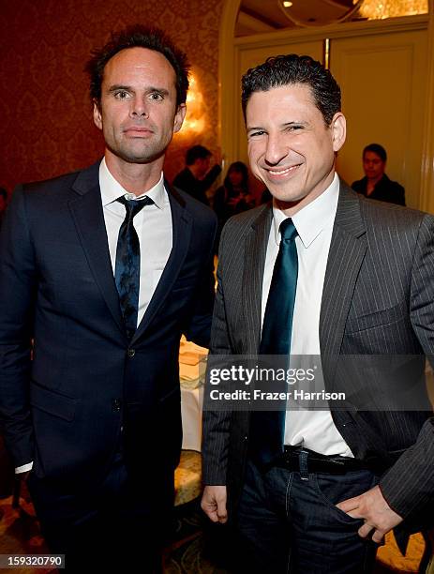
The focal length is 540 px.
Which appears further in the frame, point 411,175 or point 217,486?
point 411,175

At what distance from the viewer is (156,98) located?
157 cm

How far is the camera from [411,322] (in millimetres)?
1186

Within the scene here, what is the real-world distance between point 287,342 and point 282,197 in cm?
35

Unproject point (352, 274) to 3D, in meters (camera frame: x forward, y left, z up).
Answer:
(1.23, -0.31, 0.03)

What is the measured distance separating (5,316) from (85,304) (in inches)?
9.4

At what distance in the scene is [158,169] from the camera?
1604mm

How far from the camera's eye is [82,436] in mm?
1513

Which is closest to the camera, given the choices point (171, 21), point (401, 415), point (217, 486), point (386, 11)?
point (401, 415)

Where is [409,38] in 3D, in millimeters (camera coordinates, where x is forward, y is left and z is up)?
(4867, -1741, 2246)

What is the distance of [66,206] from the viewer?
1.50 m

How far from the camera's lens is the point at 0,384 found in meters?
1.51

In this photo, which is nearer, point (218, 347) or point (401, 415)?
point (401, 415)

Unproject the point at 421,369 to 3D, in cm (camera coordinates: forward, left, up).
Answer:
(129, -49, -20)

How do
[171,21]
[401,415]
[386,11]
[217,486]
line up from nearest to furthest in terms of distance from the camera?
[401,415], [217,486], [386,11], [171,21]

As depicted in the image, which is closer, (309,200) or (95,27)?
(309,200)

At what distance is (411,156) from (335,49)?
1268mm

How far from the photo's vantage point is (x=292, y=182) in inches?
50.9

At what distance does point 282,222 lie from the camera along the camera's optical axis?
135 cm

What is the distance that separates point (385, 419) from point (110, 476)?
81 centimetres

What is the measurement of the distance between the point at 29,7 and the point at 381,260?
7.14 m

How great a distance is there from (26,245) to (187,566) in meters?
1.58

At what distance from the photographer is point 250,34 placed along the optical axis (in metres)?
5.41
